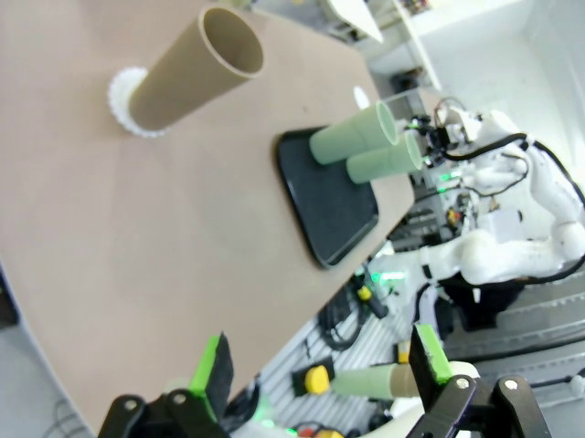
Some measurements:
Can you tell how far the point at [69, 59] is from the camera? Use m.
0.308
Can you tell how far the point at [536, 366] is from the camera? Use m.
2.317
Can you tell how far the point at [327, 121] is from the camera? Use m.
0.736
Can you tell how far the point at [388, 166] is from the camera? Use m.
0.672
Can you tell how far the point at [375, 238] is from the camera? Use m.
0.788
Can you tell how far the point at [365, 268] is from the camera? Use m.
1.011
